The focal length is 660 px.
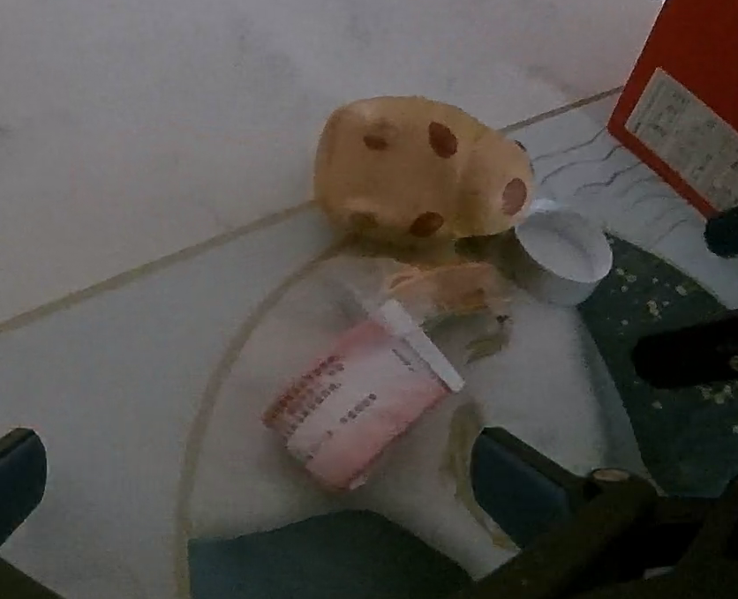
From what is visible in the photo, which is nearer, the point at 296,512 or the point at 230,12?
the point at 296,512

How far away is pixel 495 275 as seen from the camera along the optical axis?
212 millimetres

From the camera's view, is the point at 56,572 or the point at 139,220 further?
the point at 139,220

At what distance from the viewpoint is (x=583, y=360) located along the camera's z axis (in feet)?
0.723

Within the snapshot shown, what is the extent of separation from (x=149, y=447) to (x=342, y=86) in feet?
0.620

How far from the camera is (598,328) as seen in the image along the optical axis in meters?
0.232

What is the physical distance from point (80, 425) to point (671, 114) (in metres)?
0.287

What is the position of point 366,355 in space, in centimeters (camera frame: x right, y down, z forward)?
(0.0, 1.4, 16.6)

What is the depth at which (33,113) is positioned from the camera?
23.0 centimetres

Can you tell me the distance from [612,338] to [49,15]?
0.291m

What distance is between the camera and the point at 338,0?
342 mm

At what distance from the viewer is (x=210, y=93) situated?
0.261m

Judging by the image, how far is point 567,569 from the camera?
0.073m

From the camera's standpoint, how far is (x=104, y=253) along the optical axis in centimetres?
19.7

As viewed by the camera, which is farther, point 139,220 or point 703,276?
point 703,276

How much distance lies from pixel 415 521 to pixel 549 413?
6.0 cm

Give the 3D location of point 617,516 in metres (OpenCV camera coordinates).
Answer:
(0.036, 0.030, 0.086)
